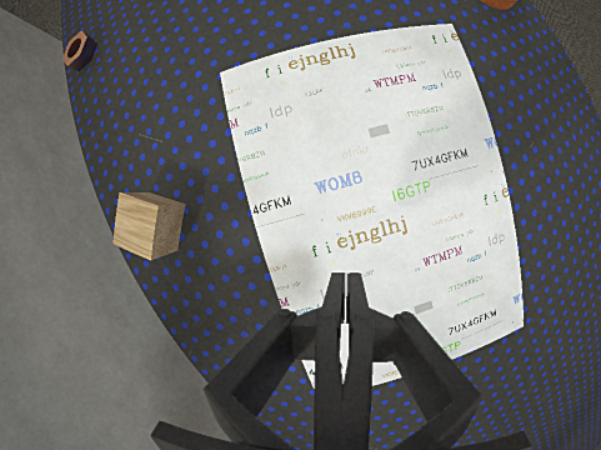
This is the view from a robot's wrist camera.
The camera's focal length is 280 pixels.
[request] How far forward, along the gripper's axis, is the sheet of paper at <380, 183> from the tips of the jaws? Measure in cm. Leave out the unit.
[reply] 8.4
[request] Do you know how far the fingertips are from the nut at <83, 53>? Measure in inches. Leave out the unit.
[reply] 13.6
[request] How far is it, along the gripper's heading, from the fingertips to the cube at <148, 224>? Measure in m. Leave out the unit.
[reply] 0.029
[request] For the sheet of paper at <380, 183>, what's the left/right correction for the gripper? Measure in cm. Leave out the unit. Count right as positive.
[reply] 2.5
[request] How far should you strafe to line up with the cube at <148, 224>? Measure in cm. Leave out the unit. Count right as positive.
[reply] -13.8
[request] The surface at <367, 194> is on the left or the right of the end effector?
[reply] right
